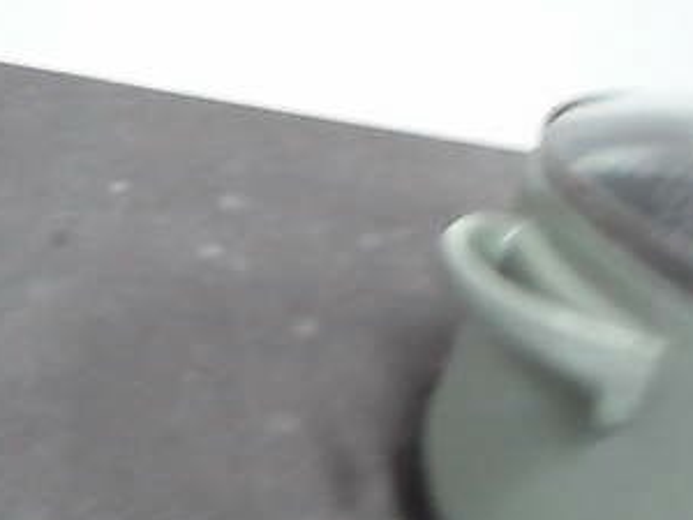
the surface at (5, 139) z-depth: 0.629 m.
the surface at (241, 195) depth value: 0.638 m.
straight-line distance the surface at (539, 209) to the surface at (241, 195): 0.350 m.
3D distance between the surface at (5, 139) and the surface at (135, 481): 0.334 m.
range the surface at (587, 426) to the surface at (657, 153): 0.154 m.
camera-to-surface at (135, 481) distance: 0.360 m.
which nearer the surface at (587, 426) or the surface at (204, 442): The surface at (587, 426).
